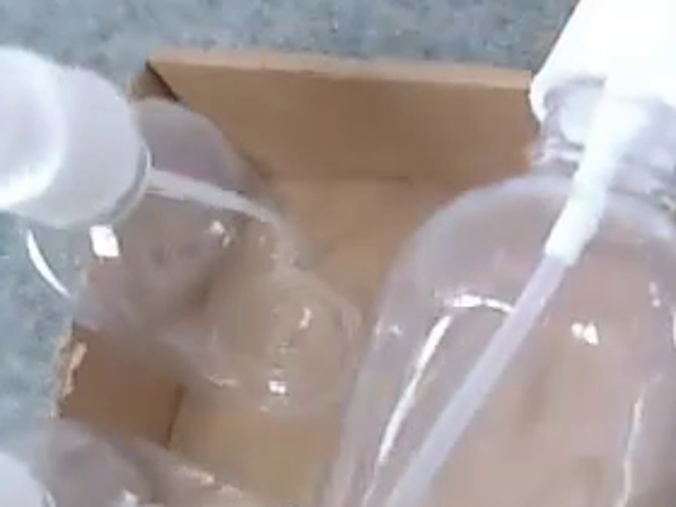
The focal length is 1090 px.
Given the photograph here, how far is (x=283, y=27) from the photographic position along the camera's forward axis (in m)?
0.307

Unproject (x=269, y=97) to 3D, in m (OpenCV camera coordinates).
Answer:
(-0.015, -0.035, 0.254)

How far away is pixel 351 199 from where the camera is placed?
27.9 cm

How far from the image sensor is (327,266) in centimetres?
27.3

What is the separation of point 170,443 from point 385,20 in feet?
0.404

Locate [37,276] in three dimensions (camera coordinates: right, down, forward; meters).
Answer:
(-0.078, 0.007, 0.303)

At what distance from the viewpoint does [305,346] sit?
0.877 ft

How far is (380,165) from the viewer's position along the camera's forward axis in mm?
273

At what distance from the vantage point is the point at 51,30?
32.5 cm

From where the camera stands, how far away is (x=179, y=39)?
0.313 metres

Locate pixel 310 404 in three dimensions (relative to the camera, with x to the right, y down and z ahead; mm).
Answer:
(-7, 36, 264)

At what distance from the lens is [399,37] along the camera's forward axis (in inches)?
11.62

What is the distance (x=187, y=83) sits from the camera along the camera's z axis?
0.253 metres
